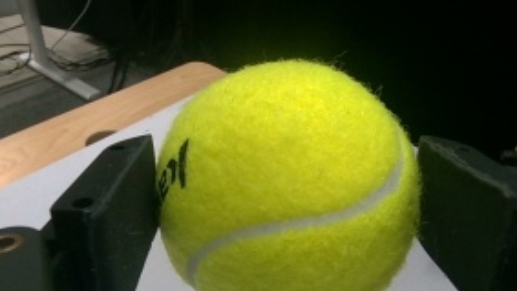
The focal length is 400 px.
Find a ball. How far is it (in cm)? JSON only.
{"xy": [287, 193], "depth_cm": 8.3}
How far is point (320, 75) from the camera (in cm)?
9.3
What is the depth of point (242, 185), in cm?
8.5
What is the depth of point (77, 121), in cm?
49.5
